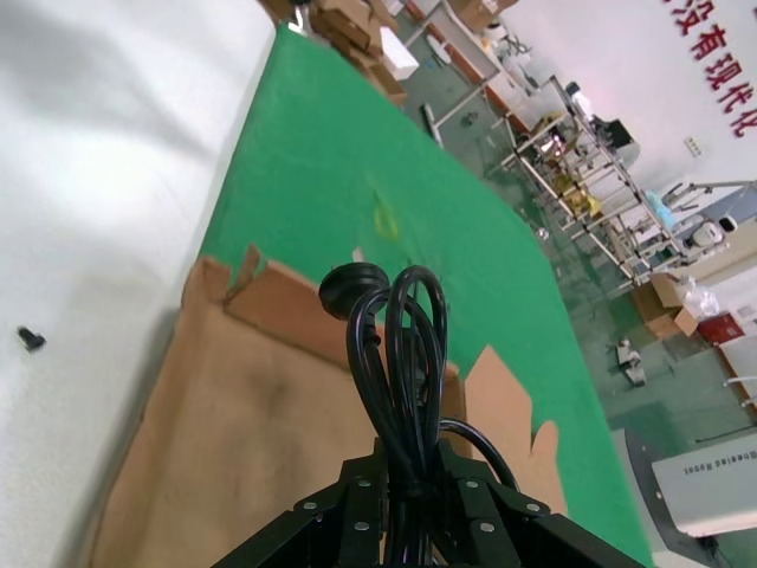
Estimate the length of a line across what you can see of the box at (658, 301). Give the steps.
Real span ≈ 59.4 cm
Edges: (647, 282), (676, 332)
Span in the image = √((676 - 647)² + (332 - 282)²) = 58 px
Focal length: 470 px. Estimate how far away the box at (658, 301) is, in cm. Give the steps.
Depth = focal length × real span / span in the image = 470 × 59.4 / 58 = 481.3 cm
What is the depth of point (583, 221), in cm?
465.5
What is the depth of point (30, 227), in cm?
24.5
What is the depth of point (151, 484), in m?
0.206
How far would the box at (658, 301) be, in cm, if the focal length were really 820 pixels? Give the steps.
Depth = focal length × real span / span in the image = 820 × 59.4 / 58 = 839.8 cm
